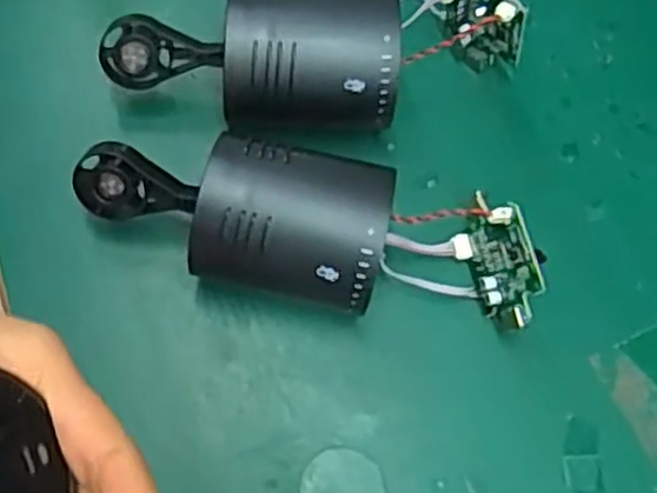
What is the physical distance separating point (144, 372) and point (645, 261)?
200 mm

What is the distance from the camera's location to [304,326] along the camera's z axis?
0.327 meters

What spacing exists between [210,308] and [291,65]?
0.098 metres

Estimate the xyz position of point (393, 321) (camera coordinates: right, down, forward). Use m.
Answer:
(0.024, 0.028, 0.330)

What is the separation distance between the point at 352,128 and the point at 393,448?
0.121 metres

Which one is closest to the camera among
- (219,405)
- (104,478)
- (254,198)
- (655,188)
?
(104,478)

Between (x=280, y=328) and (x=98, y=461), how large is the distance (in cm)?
13.3

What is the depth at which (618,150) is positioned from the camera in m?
0.361

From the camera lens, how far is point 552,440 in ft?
1.055

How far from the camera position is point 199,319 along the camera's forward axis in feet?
1.058

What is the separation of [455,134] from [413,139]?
18 mm

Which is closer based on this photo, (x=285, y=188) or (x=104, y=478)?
(x=104, y=478)

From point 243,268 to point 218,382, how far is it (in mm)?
49

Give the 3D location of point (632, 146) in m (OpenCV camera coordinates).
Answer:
(0.126, -0.042, 0.362)

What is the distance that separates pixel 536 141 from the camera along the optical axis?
35.7 centimetres

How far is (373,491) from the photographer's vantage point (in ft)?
1.016

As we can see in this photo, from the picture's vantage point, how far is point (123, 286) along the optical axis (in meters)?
0.324

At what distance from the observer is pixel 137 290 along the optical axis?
0.323 meters

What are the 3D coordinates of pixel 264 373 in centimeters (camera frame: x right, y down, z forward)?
(-2.5, 4.7, 31.9)

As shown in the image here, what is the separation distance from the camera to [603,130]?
1.189ft

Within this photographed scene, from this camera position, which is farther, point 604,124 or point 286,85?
point 604,124

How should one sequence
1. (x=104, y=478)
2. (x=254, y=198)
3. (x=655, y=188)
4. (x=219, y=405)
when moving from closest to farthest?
1. (x=104, y=478)
2. (x=254, y=198)
3. (x=219, y=405)
4. (x=655, y=188)

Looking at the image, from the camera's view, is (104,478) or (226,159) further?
(226,159)
